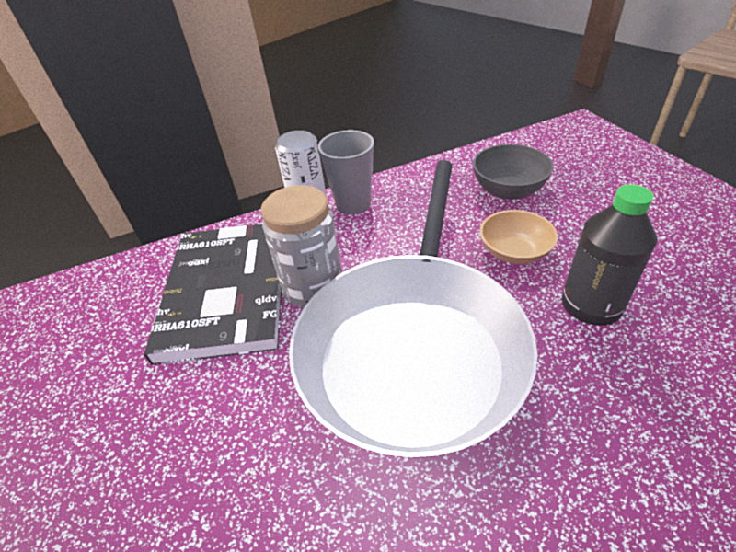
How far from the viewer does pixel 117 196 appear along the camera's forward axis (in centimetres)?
170.6

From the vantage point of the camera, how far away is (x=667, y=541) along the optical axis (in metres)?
0.35

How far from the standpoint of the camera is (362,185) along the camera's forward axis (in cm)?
64.3

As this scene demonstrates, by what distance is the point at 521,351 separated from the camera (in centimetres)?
44.9

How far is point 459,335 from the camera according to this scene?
0.50 metres

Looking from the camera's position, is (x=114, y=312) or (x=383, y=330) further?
(x=114, y=312)

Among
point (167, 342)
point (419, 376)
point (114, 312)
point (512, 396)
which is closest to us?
point (512, 396)

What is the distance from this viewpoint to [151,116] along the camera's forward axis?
5.191ft

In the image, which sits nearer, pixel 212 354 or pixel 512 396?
pixel 512 396

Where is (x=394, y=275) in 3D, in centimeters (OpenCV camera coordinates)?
(3.1, -0.1, 54.3)

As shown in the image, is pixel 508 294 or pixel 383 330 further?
pixel 383 330

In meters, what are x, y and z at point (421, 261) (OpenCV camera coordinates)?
(0.063, -0.017, 0.536)

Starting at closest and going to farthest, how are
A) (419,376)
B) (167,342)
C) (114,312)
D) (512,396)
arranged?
(512,396), (419,376), (167,342), (114,312)

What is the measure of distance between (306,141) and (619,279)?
15.15 inches

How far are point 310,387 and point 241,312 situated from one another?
142mm

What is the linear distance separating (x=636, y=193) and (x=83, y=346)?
0.61 meters

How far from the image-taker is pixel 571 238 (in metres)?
0.60

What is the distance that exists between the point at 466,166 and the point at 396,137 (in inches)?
66.84

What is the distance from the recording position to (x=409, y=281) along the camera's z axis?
1.787ft

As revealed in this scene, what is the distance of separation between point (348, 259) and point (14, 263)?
6.199 ft

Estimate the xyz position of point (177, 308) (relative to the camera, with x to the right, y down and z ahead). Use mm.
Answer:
(-225, 38, 542)

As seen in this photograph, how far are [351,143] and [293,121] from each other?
206.7 centimetres

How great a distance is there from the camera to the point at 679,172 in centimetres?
69.0
